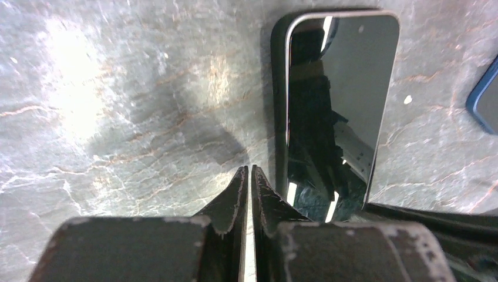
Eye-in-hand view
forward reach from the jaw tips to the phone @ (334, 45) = 4.6 cm.
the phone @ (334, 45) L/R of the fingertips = Right.
